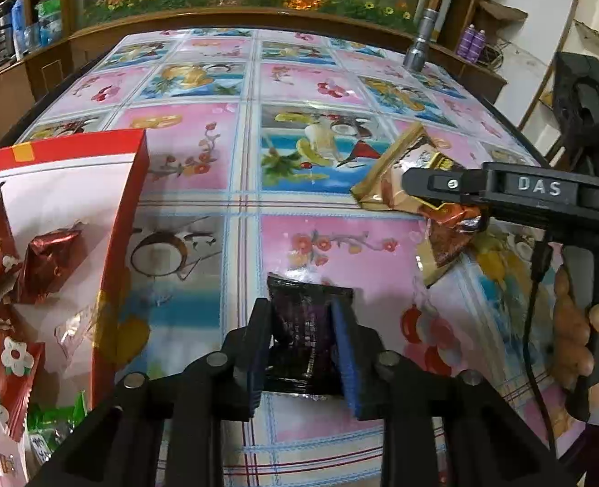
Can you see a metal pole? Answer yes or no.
yes
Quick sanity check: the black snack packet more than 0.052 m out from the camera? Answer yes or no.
yes
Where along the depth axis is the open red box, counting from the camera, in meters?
0.120
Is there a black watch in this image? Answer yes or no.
no
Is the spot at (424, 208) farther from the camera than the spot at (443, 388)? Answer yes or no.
yes
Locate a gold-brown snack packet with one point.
(382, 186)
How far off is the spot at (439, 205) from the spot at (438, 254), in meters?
0.031
